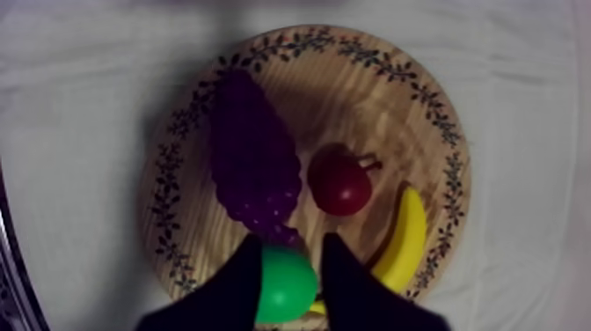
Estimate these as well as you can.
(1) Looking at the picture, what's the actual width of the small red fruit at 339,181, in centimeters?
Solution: 5.5 cm.
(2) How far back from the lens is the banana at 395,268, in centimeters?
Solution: 28.6 cm.
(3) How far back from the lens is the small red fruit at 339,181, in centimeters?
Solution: 25.3 cm.
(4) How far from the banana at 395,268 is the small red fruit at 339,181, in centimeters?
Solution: 10.1 cm.
